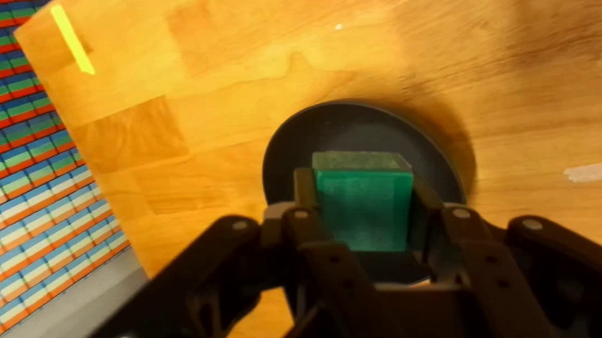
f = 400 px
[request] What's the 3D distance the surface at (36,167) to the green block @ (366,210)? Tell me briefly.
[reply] About 80.5 cm, straight-line.
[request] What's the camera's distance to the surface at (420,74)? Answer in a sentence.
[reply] The camera is 32.6 cm from the surface at (420,74).
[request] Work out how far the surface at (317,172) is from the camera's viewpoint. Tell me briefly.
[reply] Around 15.1 cm.
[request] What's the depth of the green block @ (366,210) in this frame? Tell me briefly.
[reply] Roughly 15.1 cm from the viewpoint.
